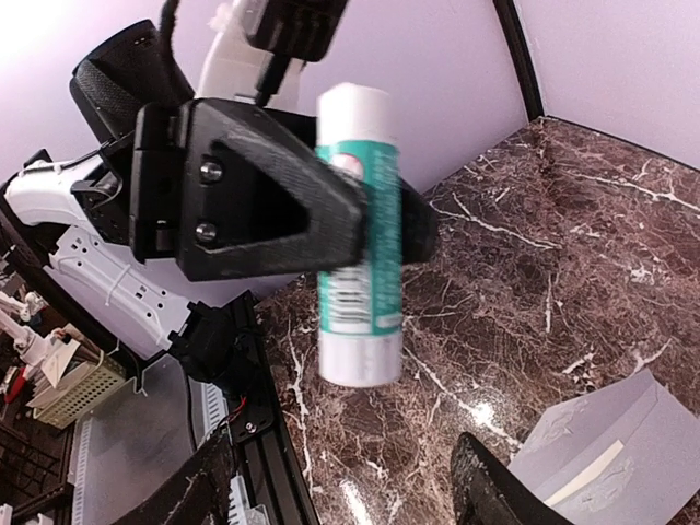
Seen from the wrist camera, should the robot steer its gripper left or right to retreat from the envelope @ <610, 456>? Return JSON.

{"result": "left"}

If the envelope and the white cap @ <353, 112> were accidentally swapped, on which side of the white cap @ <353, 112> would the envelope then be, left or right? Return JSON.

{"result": "left"}

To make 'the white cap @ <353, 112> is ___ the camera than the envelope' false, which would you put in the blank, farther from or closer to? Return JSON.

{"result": "farther from"}

